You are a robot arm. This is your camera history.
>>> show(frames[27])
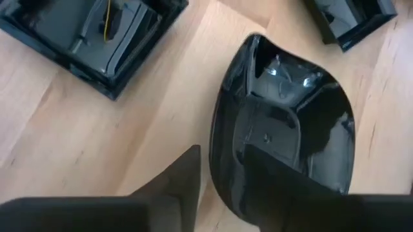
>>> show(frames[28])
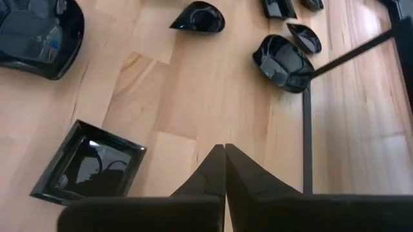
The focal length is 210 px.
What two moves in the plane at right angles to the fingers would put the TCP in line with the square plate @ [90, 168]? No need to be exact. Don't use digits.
left: eleven centimetres; down: five centimetres
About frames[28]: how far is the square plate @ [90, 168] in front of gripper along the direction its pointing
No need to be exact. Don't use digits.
five centimetres
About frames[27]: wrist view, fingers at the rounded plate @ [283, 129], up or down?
up
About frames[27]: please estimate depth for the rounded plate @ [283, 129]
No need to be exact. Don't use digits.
ten centimetres
